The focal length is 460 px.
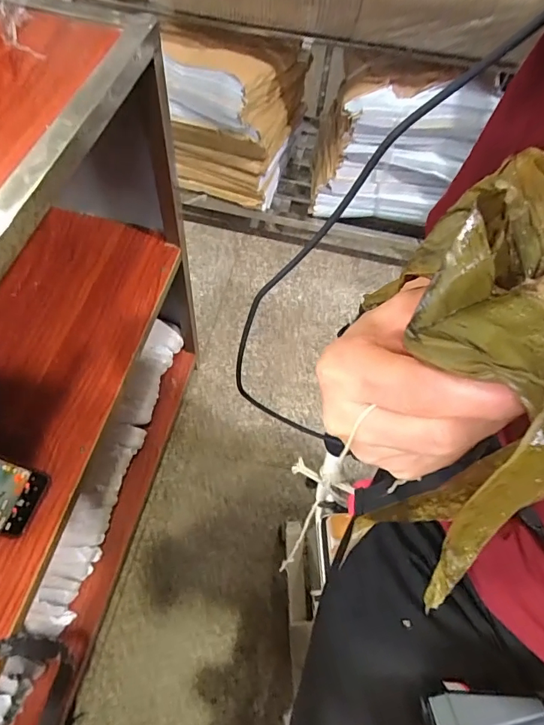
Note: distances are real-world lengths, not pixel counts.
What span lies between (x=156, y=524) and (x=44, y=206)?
0.750 metres

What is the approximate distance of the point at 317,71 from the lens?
1.418 metres

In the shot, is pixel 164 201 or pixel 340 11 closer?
pixel 164 201

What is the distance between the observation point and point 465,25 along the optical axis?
0.857 m

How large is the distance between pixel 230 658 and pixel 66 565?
349 millimetres

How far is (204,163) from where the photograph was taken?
119.1 cm

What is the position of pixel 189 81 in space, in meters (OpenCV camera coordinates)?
(-0.188, -0.637, 1.034)

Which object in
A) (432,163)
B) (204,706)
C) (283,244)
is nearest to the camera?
(204,706)

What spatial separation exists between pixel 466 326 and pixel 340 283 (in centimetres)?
124.7

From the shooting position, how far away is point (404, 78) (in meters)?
1.010

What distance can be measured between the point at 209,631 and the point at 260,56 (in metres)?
1.217

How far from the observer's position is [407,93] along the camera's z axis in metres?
1.019

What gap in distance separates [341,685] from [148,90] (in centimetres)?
60.1

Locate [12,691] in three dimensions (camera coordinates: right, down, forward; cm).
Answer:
(-38.2, 48.5, 67.2)

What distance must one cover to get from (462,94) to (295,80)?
1.256 ft

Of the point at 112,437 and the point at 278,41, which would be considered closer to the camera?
the point at 112,437

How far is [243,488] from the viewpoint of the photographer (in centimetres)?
98.7

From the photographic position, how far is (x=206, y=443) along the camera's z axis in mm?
1063

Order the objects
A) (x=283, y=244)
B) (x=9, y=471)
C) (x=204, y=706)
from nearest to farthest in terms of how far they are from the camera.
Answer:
(x=9, y=471)
(x=204, y=706)
(x=283, y=244)

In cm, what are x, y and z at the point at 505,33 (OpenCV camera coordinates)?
(43.9, -61.9, 85.6)

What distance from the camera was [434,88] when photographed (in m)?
1.019

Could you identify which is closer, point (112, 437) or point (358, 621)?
point (358, 621)

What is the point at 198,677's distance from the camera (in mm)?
827
